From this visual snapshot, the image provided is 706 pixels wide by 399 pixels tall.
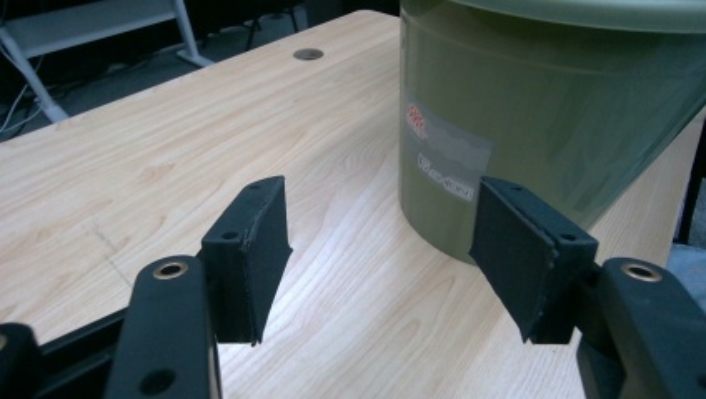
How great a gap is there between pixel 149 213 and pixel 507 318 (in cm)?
31.1

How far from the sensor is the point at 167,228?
0.31 meters

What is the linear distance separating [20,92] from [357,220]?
2030 mm

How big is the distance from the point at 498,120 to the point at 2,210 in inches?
16.55

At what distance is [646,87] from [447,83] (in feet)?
0.29

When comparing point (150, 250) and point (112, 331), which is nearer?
point (112, 331)

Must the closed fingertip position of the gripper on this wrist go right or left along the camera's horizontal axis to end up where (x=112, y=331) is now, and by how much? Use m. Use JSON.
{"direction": "left", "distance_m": 0.054}

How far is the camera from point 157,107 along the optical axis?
0.46m

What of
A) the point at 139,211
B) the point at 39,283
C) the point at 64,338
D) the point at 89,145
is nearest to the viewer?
the point at 64,338

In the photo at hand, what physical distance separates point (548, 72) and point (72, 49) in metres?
2.30

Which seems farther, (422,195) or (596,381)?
(422,195)

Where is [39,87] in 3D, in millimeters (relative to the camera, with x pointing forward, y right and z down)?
(1565, -1371, -492)

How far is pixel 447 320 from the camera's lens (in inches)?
10.02

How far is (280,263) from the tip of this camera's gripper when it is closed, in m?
0.04

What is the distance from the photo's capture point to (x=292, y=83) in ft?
1.67

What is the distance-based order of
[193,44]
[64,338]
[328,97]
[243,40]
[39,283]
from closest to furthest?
[64,338] < [39,283] < [328,97] < [193,44] < [243,40]

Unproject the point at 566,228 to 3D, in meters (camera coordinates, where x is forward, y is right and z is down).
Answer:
(0.078, 0.046, 0.006)

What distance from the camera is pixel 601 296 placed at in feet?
0.22

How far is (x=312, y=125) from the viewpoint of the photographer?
43.2 centimetres

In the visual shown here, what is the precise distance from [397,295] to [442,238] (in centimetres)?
5.8

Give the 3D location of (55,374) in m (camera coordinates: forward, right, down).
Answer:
(0.060, -0.050, 0.029)

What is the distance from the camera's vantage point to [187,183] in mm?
354

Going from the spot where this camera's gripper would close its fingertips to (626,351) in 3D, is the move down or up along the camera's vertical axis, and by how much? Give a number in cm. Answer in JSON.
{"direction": "down", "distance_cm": 2.2}

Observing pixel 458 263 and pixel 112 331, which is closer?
pixel 112 331

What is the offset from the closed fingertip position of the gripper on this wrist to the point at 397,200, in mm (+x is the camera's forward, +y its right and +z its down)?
(229, 31, -2)

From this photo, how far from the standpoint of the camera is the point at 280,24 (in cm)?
243.0

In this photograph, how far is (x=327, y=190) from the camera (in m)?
0.35
